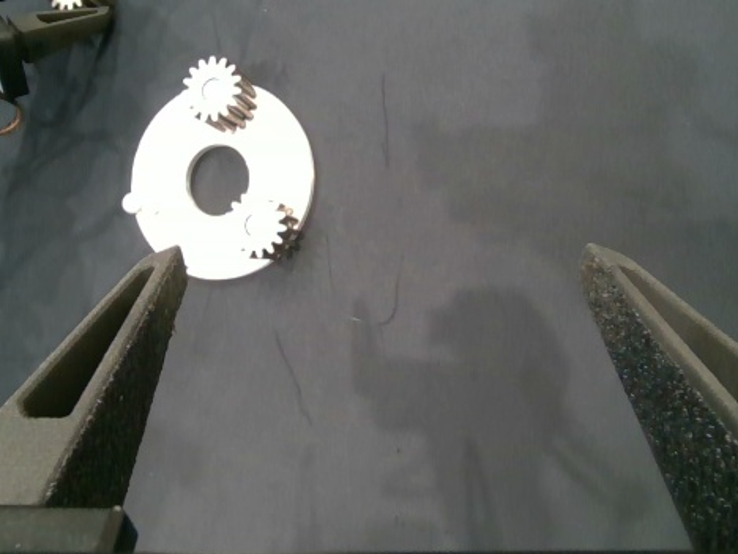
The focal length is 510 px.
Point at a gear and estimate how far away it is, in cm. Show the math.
Location: (221, 92)
Edges: (200, 118), (237, 73)
Apparent size = √((237 - 200)² + (118 - 73)²) = 58 px
Real size ≈ 3.7 cm
Distance from the camera = focal length × real size / apparent size = 510 × 3.7 / 58 = 32.5 cm
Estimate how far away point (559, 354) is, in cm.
30.5
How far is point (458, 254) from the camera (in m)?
0.32
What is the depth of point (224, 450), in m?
0.36
